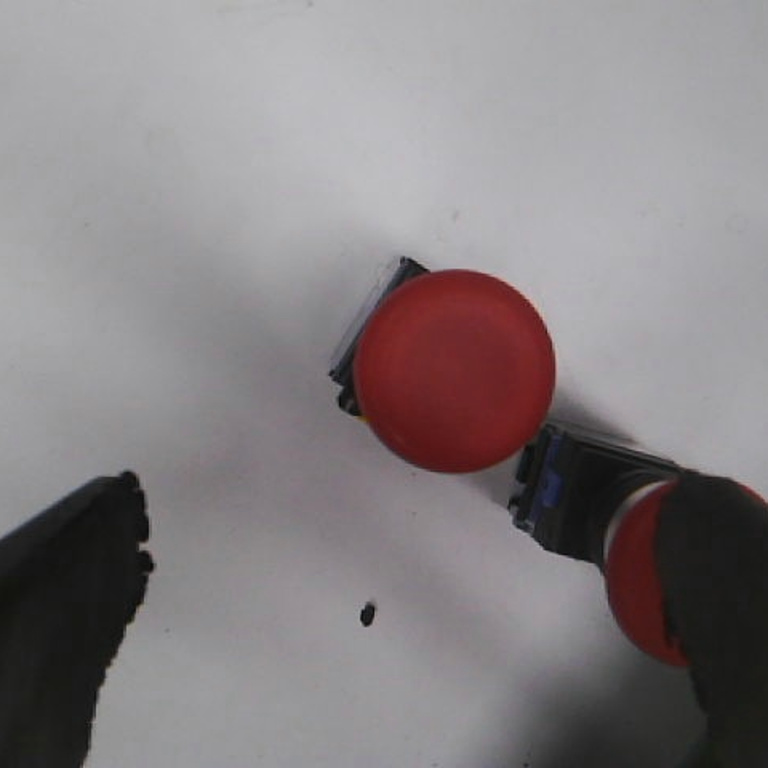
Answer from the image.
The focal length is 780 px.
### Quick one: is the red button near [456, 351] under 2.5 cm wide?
no

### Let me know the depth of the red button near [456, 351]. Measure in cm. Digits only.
14.7

